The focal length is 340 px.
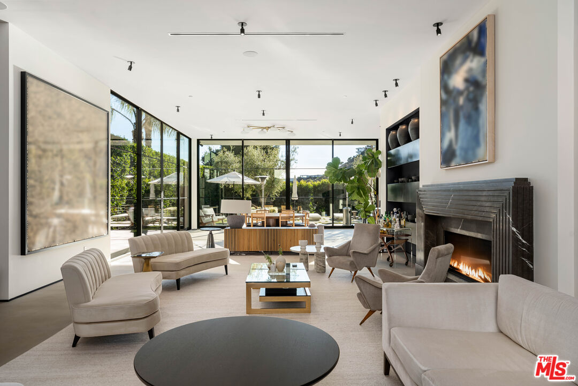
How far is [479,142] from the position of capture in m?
3.85

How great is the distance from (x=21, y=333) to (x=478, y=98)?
5.34 m

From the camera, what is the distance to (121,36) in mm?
4520

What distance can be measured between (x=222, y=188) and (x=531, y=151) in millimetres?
10413

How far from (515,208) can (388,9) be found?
98.8 inches

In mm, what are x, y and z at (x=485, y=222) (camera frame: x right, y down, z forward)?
(2225, 337, 3877)

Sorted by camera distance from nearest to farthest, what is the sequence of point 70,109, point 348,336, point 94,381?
point 94,381 → point 348,336 → point 70,109

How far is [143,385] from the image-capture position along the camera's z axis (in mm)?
2465

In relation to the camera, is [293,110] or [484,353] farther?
[293,110]

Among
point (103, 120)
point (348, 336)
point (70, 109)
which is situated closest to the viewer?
point (348, 336)

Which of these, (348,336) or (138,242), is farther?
(138,242)

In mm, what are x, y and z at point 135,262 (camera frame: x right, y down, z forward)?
(-2121, 963, 4711)

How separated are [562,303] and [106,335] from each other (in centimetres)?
360

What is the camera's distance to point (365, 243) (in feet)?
18.1

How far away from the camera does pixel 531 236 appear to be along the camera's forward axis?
10.00 feet

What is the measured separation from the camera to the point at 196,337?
7.32 feet

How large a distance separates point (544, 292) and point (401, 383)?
1137 mm

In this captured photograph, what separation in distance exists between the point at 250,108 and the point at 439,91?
4.58 metres

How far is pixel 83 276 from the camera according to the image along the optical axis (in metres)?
3.00

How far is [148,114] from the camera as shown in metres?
8.61

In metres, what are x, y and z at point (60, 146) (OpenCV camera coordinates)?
(-3.34, -0.68, 5.01)

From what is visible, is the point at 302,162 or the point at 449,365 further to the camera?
the point at 302,162

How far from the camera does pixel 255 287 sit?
3.90m
